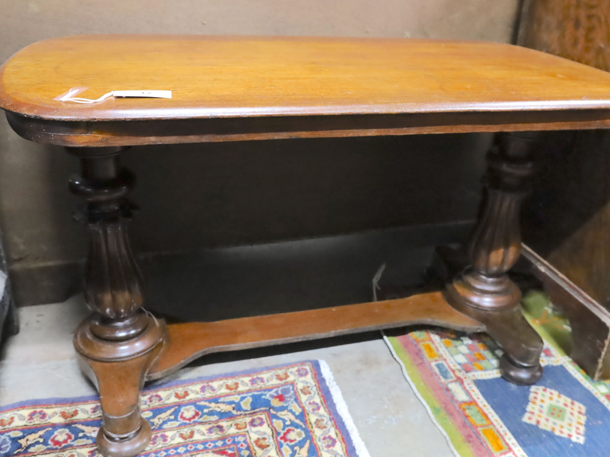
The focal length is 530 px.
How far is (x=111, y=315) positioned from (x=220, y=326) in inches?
11.3

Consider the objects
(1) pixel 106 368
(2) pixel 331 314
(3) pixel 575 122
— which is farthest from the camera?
(2) pixel 331 314

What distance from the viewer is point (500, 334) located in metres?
1.44

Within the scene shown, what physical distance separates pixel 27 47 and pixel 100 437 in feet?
2.85

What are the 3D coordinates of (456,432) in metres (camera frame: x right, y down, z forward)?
(0.36, 0.49, 1.26)

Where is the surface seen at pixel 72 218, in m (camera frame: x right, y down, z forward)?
(-0.63, -0.03, 1.44)

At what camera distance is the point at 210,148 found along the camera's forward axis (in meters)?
1.68

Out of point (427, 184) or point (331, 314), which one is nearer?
point (331, 314)

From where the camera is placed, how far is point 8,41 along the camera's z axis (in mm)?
1368

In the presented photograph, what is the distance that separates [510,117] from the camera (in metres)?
0.96

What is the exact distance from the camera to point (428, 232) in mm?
2014

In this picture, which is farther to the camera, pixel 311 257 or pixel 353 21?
pixel 311 257

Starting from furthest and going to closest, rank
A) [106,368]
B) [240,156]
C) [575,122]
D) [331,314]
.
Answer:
[240,156] → [331,314] → [106,368] → [575,122]

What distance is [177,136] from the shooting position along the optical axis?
2.74ft

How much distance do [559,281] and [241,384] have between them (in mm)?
973

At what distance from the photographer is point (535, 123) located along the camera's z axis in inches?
38.8

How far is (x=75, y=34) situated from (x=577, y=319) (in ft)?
5.16

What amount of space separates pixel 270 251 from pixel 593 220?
1036mm

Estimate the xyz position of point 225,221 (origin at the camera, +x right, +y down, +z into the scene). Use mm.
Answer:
(-272, -22, 1806)

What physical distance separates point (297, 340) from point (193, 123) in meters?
0.70

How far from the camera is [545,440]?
1252mm

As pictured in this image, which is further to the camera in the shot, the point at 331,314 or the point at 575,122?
the point at 331,314

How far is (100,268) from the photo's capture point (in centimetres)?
116
